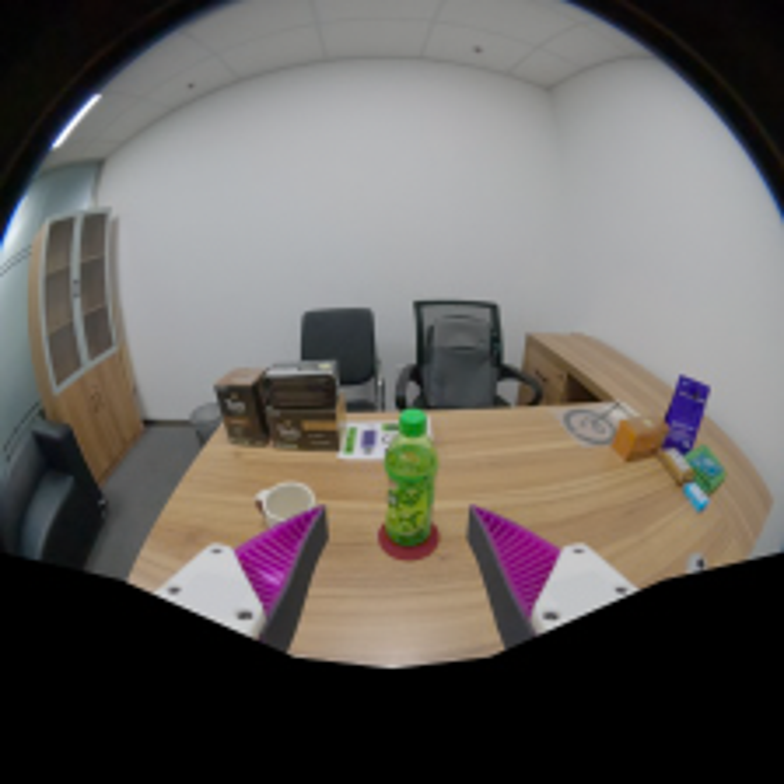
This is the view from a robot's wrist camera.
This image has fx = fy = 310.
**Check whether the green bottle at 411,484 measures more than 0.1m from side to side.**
no

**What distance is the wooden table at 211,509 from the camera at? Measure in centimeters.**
43

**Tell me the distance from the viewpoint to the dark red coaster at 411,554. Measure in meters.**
0.38

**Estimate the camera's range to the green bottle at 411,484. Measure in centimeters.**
34

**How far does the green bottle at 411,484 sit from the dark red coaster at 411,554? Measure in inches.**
5

